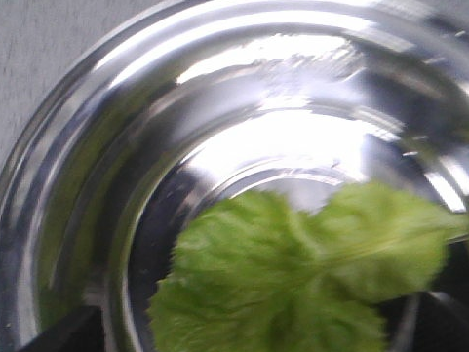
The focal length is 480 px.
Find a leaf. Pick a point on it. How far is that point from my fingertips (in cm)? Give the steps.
Where the fingertips would meet: at (256, 329), depth ≈ 12.0 cm
Leaf: at (266, 325), depth ≈ 24.3 cm
Forward = object depth - fingertip depth = 24.3 - 12.0 = 12.3 cm
Right of the fingertips ≈ 0.5 cm
Down from the fingertips ≈ 2.8 cm
Distance = sqrt(forward^2 + right^2 + down^2) = sqrt(12.3^2 + 0.5^2 + 2.8^2) = 12.6 cm
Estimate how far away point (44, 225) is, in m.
0.210
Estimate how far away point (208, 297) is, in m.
0.250
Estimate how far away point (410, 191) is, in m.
0.251
